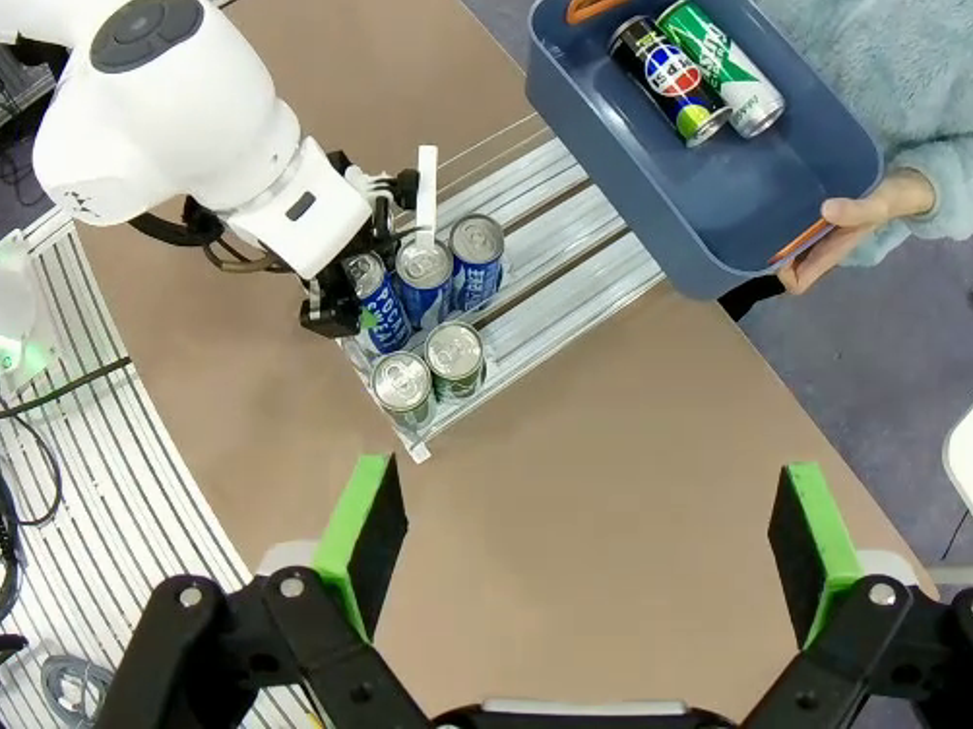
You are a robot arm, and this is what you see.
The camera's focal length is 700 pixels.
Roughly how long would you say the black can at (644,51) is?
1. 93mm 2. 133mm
2.
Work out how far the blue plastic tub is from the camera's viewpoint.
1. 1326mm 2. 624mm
2.
